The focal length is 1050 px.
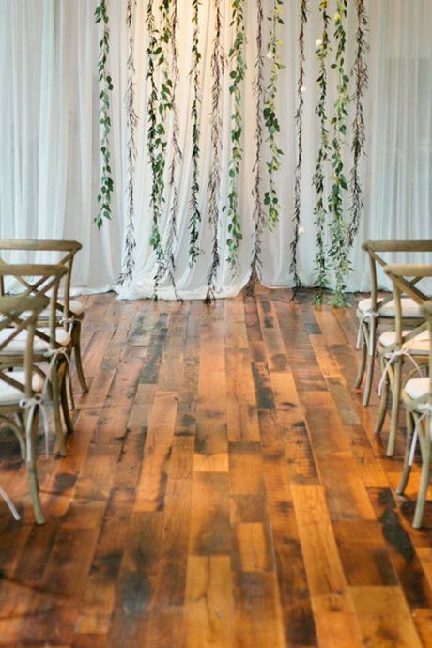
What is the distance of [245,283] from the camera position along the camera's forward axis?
8.32m

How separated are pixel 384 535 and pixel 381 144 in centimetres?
496

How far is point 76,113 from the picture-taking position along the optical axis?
8.12m

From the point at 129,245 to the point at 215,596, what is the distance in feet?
16.6

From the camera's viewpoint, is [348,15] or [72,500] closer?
[72,500]

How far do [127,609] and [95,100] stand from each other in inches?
217

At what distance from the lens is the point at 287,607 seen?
3.29m

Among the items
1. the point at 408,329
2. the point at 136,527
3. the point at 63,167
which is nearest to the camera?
the point at 136,527

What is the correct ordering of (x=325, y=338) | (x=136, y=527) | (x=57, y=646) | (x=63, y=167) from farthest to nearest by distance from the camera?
1. (x=63, y=167)
2. (x=325, y=338)
3. (x=136, y=527)
4. (x=57, y=646)

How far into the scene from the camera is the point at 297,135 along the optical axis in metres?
8.29

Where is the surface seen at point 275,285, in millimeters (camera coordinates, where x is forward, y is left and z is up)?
(8471, -481, 314)

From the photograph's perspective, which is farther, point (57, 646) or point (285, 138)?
point (285, 138)

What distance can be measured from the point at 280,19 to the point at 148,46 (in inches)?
39.6

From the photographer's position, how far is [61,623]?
320cm

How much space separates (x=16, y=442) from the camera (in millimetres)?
4844

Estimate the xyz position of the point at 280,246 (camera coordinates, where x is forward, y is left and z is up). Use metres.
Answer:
(8.42, -0.52, 0.62)

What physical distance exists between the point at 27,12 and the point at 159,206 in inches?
68.5

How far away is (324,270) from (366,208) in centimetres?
65

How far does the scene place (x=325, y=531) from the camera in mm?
3856

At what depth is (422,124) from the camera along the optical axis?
26.8 feet

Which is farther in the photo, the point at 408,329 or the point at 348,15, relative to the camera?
the point at 348,15

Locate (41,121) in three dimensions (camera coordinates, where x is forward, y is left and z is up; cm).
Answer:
(799, 132, 153)

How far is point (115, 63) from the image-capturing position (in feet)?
26.4
